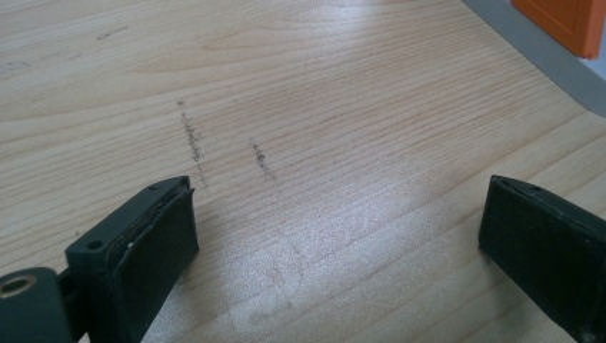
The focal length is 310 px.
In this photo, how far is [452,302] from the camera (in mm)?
90

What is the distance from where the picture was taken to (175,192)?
77 millimetres

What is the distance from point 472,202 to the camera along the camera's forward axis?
103 millimetres

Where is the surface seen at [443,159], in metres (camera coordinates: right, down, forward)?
(0.050, -0.004, 0.111)

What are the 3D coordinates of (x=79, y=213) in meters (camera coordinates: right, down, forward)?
(-0.076, 0.014, 0.104)

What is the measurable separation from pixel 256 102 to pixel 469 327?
10.4cm

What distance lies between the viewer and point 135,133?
11.8 cm

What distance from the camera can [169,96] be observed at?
0.13 meters

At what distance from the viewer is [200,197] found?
0.11m

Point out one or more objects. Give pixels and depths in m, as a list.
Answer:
- orange latch [568,22]: 0.113 m

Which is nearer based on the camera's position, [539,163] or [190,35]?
[539,163]

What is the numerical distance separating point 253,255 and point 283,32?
0.10m

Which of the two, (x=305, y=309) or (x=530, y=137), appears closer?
(x=305, y=309)

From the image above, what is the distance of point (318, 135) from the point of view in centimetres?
11.6

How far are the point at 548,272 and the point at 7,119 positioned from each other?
18.4cm

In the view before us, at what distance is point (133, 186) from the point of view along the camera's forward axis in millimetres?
108

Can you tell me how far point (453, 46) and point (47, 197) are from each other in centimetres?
17.0

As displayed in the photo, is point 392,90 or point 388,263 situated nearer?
point 388,263
